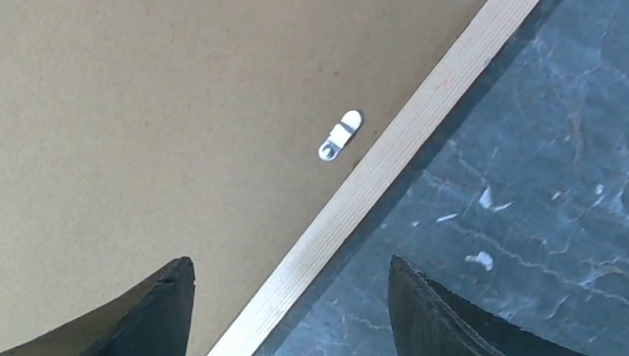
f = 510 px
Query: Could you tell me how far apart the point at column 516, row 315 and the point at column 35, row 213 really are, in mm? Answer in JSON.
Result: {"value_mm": 222}
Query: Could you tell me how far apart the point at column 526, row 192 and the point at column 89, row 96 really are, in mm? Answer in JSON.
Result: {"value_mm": 197}
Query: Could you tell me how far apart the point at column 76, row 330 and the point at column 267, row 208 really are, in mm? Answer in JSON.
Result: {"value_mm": 134}
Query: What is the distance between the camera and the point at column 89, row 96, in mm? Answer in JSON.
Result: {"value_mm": 235}
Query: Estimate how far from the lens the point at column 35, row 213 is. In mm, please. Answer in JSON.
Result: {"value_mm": 239}
